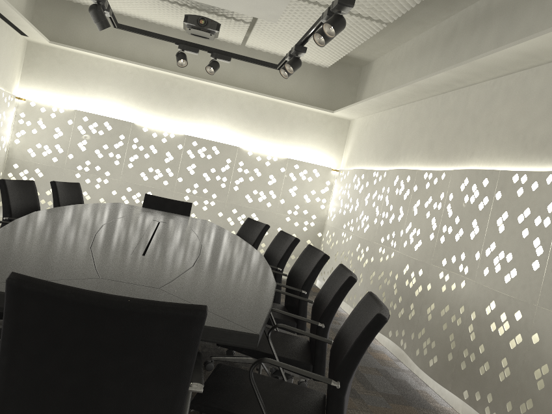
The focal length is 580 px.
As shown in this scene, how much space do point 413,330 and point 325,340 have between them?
6.81 feet

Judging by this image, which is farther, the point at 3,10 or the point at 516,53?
the point at 3,10

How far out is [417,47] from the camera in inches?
204

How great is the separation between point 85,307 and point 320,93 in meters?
5.93

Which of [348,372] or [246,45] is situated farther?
[246,45]

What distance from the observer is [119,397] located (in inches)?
49.7

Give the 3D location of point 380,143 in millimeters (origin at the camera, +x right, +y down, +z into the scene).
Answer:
(1027, -625, 5635)

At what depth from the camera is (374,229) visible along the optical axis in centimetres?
507

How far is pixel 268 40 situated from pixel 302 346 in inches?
161

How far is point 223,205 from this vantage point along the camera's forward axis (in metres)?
6.59

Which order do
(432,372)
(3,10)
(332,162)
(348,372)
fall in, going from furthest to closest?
1. (332,162)
2. (3,10)
3. (432,372)
4. (348,372)

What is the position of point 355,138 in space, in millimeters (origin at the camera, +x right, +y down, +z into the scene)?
(907, -774, 6521)

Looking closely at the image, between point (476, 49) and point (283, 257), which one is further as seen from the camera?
point (476, 49)

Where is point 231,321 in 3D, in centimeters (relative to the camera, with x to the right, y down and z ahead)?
(-12, 31, 158)

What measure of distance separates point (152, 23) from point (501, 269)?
4930mm

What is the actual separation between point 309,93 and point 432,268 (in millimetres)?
3508

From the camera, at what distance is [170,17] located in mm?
5859

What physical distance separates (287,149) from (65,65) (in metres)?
2.63

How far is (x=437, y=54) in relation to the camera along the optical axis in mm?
4695

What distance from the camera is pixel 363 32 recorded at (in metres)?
4.91

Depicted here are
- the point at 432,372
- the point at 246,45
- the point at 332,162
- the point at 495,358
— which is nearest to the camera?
the point at 495,358

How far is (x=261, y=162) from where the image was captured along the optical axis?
262 inches

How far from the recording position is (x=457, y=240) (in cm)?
371
